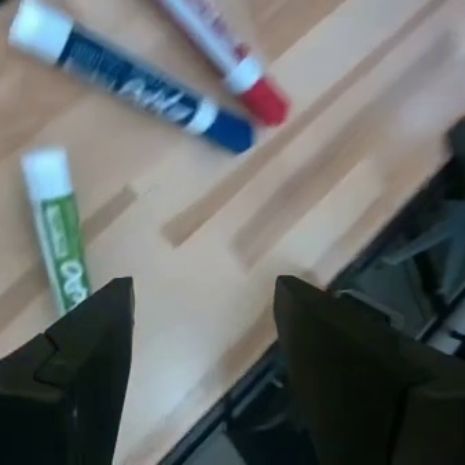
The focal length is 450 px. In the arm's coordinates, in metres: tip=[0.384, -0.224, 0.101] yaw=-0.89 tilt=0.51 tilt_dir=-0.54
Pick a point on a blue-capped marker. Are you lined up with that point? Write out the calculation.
Blue-capped marker: pixel (136, 92)
Spot straight below the gripper: (79, 226)
Gap right in the image ≈ 0.022 m
Gap up in the image ≈ 0.058 m
Image right, in the arm's axes = (cos(yaw), sin(yaw)) = (cos(-0.89), sin(-0.89)) = (0.629, -0.777)
Image up, in the arm's axes = (-sin(yaw), cos(yaw)) = (0.777, 0.629)
Move = gap right × image right + gap up × image up = 0.022 × (0.629, -0.777) + 0.058 × (0.777, 0.629) = (0.059, 0.019) m
Goal = tip + move = (0.384, -0.224) + (0.059, 0.019) = (0.443, -0.205) m
Length of the move = √(0.059² + 0.019²) = 0.062 m
Lined up (within 0.02 m)? 0.062 ≥ 0.02, so no
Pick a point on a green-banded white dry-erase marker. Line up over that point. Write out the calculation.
Green-banded white dry-erase marker: pixel (55, 231)
Spot straight below the gripper: (79, 226)
Gap right in the image ≈ -0.015 m
Gap up in the image ≈ 0.002 m
Image right, in the arm's axes = (cos(yaw), sin(yaw)) = (cos(-0.89), sin(-0.89)) = (0.629, -0.777)
Image up, in the arm's axes = (-sin(yaw), cos(yaw)) = (0.777, 0.629)
Move = gap right × image right + gap up × image up = -0.015 × (0.629, -0.777) + 0.002 × (0.777, 0.629) = (-0.008, 0.013) m
Goal = tip + move = (0.384, -0.224) + (-0.008, 0.013) = (0.376, -0.211) m
Length of the move = √((-0.008)² + 0.013²) = 0.015 m
Lined up already (within 0.02 m)? 0.015 < 0.02, so yes
